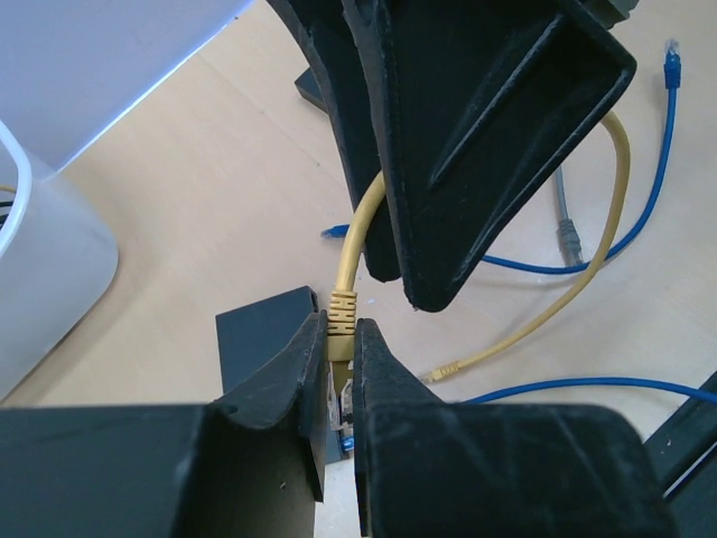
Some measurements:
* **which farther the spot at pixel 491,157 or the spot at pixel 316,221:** spot at pixel 316,221
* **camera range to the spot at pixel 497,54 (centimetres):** 10.7
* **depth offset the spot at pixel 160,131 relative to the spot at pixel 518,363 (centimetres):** 21.5
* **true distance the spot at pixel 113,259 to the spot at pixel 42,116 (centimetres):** 22.9
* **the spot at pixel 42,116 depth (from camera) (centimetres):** 55.5
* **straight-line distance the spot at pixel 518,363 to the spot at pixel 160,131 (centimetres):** 52.4
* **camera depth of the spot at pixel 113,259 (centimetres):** 50.1
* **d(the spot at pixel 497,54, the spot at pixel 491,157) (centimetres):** 2.5
